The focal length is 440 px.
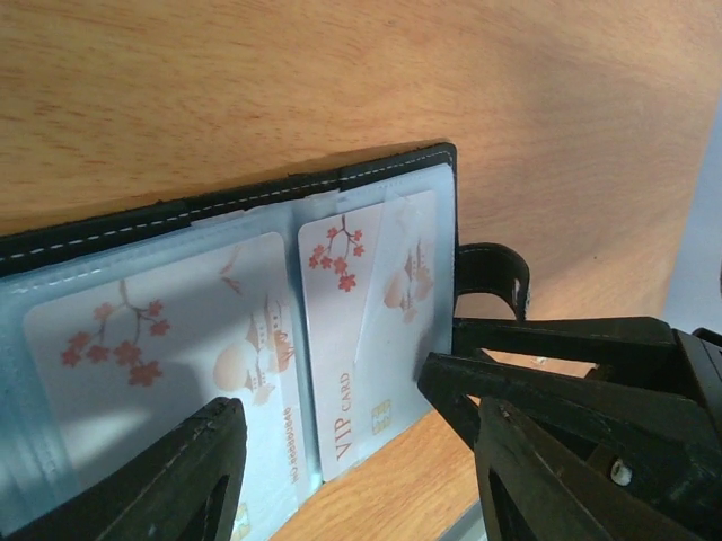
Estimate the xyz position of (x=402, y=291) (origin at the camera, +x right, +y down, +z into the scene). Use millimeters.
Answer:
(14, 8, 143)

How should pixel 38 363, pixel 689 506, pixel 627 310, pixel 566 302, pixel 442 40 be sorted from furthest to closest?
pixel 627 310 → pixel 566 302 → pixel 442 40 → pixel 689 506 → pixel 38 363

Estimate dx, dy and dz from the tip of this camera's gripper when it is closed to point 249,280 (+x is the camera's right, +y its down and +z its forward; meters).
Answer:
(-0.026, -0.031, 0.008)

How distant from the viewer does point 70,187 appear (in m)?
0.080

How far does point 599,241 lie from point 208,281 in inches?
11.49

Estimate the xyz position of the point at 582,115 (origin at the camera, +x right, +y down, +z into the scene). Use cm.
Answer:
(12.0, -8.1, 23.4)

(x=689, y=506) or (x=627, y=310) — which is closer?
(x=689, y=506)

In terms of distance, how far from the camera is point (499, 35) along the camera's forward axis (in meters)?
0.163

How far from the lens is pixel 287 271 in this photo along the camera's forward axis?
11.0cm

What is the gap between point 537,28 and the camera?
181mm

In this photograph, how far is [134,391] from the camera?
8.9cm

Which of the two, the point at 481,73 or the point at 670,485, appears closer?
the point at 670,485

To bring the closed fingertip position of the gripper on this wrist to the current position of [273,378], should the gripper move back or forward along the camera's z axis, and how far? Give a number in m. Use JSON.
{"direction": "forward", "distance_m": 0.019}

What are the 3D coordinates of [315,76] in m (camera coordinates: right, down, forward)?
(-0.011, -0.048, 0.111)

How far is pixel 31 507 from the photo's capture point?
3.22 inches

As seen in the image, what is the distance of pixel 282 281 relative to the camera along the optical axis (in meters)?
0.110

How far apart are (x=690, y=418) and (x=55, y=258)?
153 mm

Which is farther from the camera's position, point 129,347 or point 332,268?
point 332,268

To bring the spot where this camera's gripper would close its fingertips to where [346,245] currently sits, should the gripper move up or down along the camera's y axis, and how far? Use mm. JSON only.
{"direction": "up", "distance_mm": 40}

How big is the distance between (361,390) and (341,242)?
5.1 centimetres

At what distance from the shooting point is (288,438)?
12.4 cm

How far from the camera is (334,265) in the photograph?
0.120m

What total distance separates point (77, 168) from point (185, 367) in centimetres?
4.5

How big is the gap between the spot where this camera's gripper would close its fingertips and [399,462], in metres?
0.107

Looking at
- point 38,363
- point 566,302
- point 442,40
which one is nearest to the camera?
point 38,363

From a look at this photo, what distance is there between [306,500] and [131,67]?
12.6cm

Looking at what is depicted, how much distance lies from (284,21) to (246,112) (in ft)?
0.076
